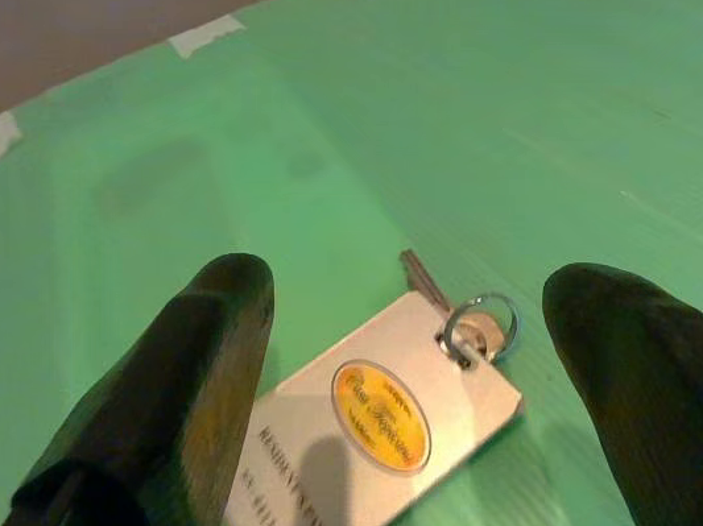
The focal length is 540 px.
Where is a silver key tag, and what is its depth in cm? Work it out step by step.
Position in the image: (354, 437)
Endpoints: (298, 372), (408, 504)
Size in the image = √((408 − 298)² + (504 − 372)²) = 172 px
Real size ≈ 5.1 cm
Depth = focal length × real size / size in the image = 540 × 5.1 / 172 = 16.0 cm
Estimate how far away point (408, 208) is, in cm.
21.7
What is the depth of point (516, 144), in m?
0.233
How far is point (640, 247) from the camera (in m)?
0.184
